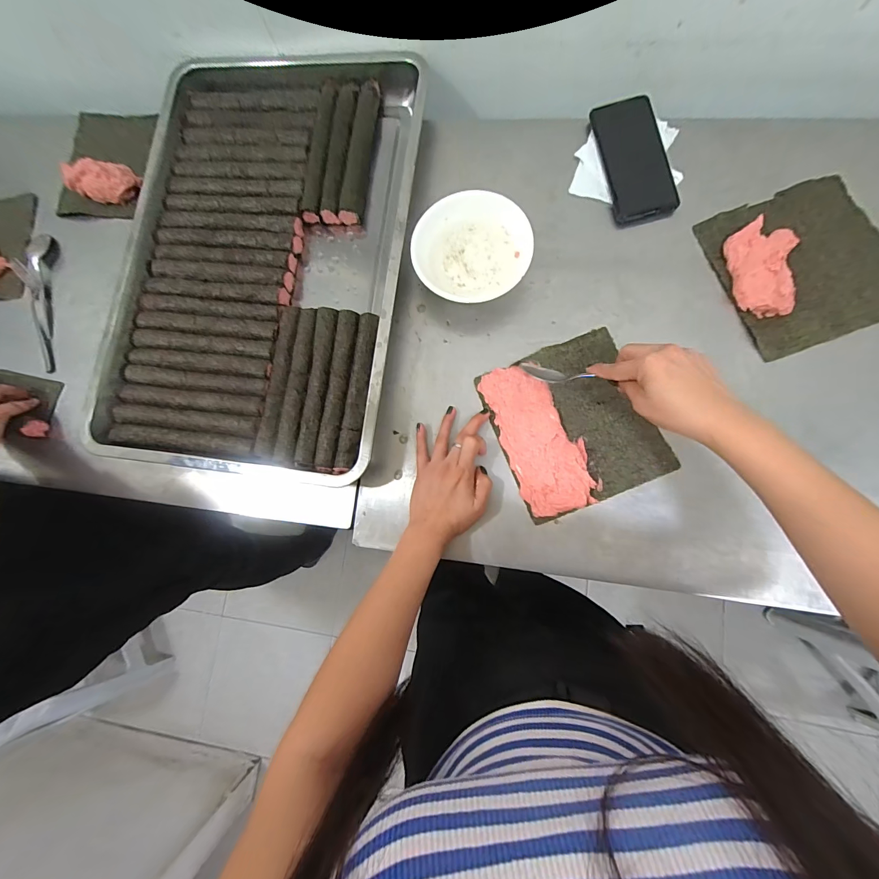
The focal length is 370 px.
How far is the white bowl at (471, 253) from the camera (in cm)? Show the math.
Edges: (410, 246), (534, 246)
Physical size ≈ 15.9 cm
Size in pixels = 534 − 410 = 124 px
Distance = focal length × physical size ÷ size in pixels = 370 × 15.9 ÷ 124 = 47.4 cm
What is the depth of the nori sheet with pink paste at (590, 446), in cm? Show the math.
Edges: (543, 347), (608, 499)
Physical size ≈ 19.9 cm
Size in pixels = √((608 − 543)² + (499 − 347)²) = 165 px
Distance = focal length × physical size ÷ size in pixels = 370 × 19.9 ÷ 165 = 44.6 cm
